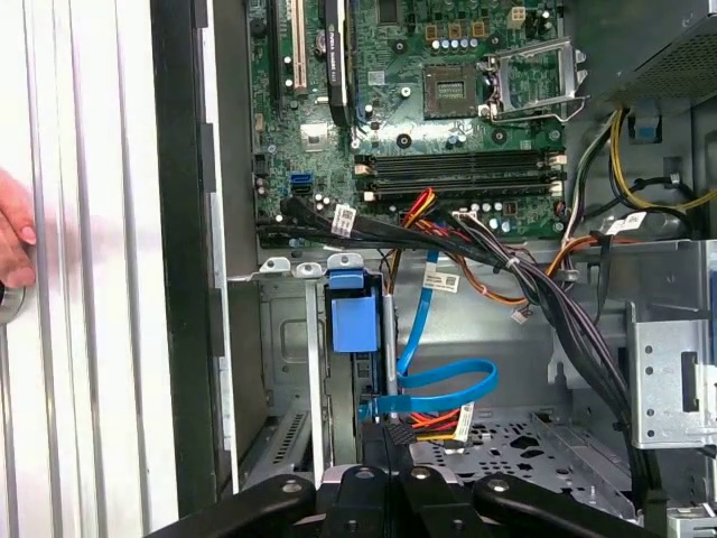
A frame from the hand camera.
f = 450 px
**Question:** How far into the scene is the point at (448, 117), counting from the camera, in centimetres?
**Answer:** ~34.9 centimeters.

**Question:** what depth is the point at (50, 296) at
(in centimetres)
**Answer:** ~38.2 centimeters.

**Question:** Work out how far the point at (180, 30) is from the camera's viewpoint. (in centimetres)
**Answer:** ~19.7 centimeters.

